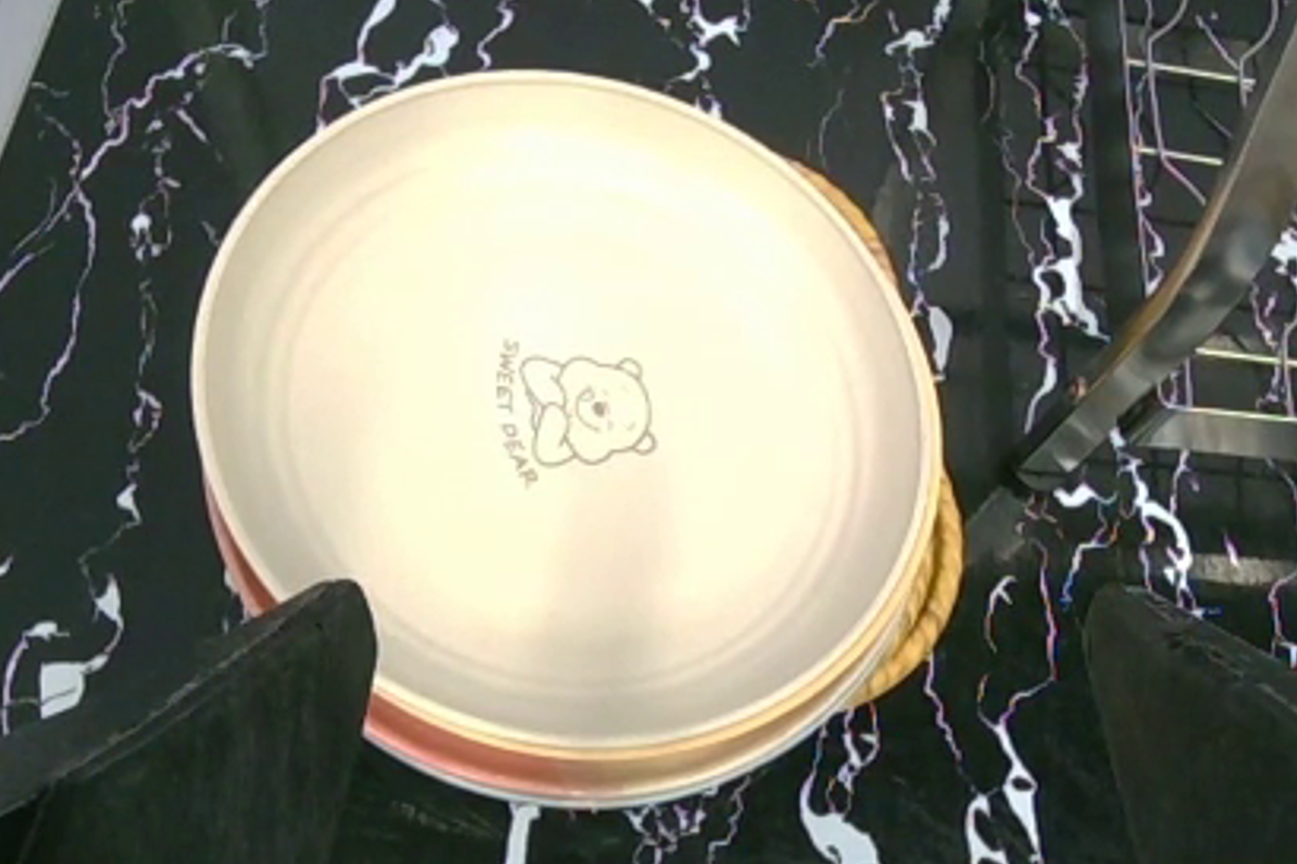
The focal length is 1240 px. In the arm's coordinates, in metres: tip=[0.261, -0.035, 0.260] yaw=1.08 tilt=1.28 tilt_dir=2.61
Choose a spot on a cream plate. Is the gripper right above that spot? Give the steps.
Cream plate: pixel (555, 375)
Where the gripper would land: (622, 842)
Offset right in the image ≈ -0.030 m
Offset up in the image ≈ 0.119 m
Image right, in the arm's axes = (cos(yaw), sin(yaw)) = (cos(1.08), sin(1.08)) = (0.471, 0.882)
Image up, in the arm's axes = (-sin(yaw), cos(yaw)) = (-0.882, 0.471)
Move = offset right × image right + offset up × image up = -0.030 × (0.471, 0.882) + 0.119 × (-0.882, 0.471) = (-0.119, 0.030) m
Goal = tip + move = (0.261, -0.035) + (-0.119, 0.030) = (0.142, -0.005) m
Distance to move = √((-0.119)² + 0.030²) = 0.123 m
Lined up (within 0.02 m)? 0.123 ≥ 0.02, so no
